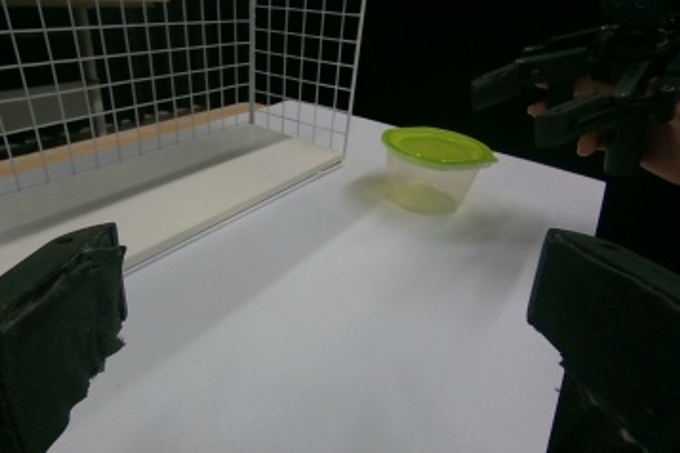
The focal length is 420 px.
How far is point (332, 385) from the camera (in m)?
0.232
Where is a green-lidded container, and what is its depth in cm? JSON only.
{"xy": [437, 157], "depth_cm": 39.6}
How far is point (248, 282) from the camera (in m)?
0.305
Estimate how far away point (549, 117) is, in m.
0.262
